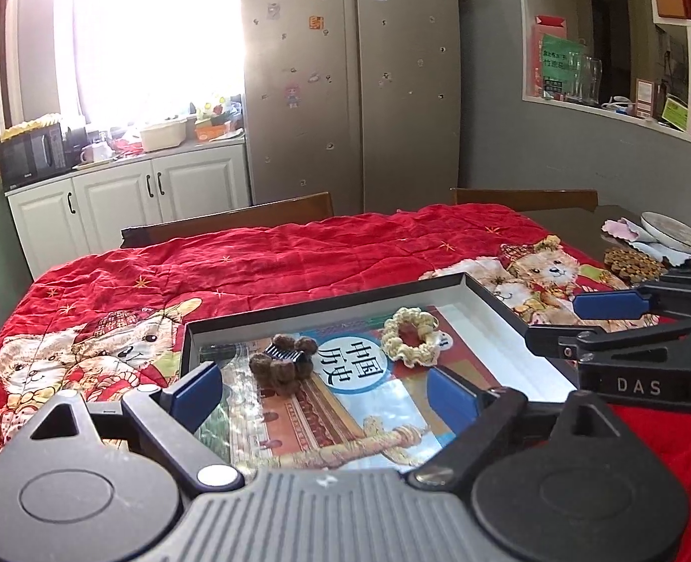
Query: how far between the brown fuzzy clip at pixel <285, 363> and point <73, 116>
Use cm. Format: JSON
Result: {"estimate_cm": 217.6}
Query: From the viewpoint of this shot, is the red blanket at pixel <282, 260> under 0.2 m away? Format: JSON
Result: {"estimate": false}
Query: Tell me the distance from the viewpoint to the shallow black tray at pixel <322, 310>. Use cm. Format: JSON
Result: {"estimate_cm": 38.6}
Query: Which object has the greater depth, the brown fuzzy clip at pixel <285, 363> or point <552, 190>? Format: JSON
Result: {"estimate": "point <552, 190>"}
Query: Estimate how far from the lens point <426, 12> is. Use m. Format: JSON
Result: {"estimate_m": 1.207}
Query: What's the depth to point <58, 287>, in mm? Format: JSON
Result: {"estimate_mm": 469}
